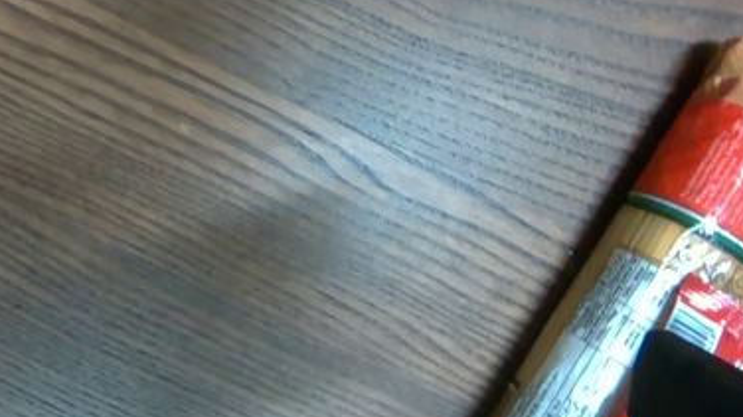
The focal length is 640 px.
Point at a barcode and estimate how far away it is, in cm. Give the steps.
Pixel: (688, 319)
Edge pixels: (670, 314), (717, 339)
Size in the image = √((717 − 670)² + (339 − 314)²) = 53 px
Actual size ≈ 1.7 cm
Distance from the camera = focal length × actual size / size in the image = 640 × 1.7 / 53 = 20.5 cm
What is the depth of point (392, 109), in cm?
22.6
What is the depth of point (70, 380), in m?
0.22
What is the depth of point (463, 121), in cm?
22.8
